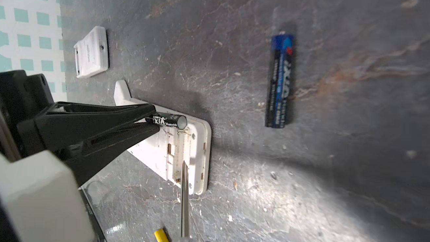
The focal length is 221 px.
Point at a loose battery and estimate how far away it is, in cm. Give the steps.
Pixel: (280, 79)
Edge pixels: (269, 79), (292, 80)
Span in pixels = sqrt((292 - 269)^2 + (80 - 79)^2) = 23 px
Real span: about 1.1 cm
Depth = focal length * real span / span in pixels = 221 * 1.1 / 23 = 10.6 cm
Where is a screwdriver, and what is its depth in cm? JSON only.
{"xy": [184, 197], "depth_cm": 12.8}
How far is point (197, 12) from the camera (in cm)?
16.0
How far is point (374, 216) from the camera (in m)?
0.09
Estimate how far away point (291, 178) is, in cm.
11.7
